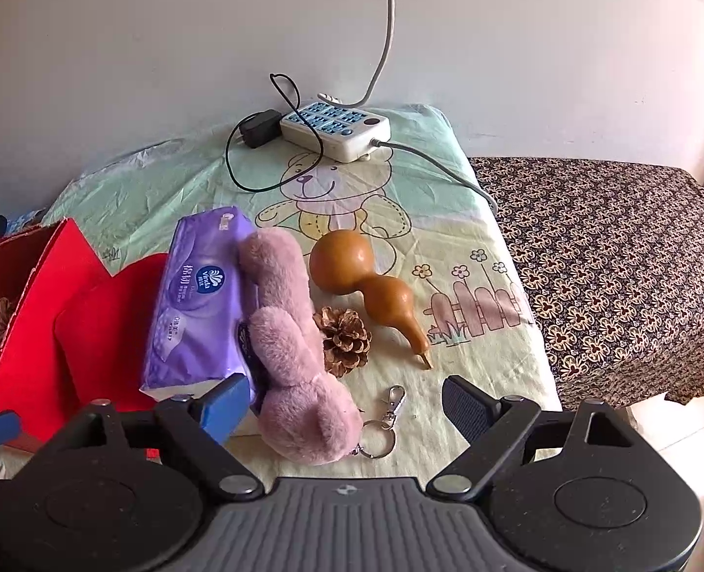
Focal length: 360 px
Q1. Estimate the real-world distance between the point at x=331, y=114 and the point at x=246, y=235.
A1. 12.5 inches.

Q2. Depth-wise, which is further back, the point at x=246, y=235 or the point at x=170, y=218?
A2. The point at x=170, y=218.

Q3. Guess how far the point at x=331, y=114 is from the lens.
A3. 19.3 inches.

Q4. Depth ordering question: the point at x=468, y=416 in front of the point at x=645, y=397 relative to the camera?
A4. Yes.

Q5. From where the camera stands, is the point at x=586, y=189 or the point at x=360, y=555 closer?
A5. The point at x=360, y=555.

